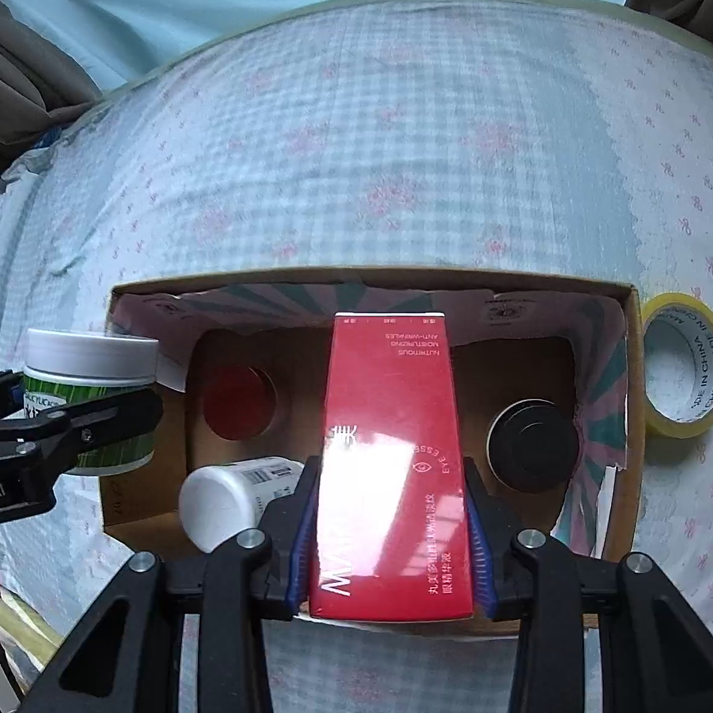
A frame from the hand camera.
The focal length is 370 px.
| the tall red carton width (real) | 4 centimetres |
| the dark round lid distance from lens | 19 centimetres |
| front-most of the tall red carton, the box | The tall red carton |
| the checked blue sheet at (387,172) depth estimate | 27 centimetres |
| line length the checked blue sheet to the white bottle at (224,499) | 27 centimetres |
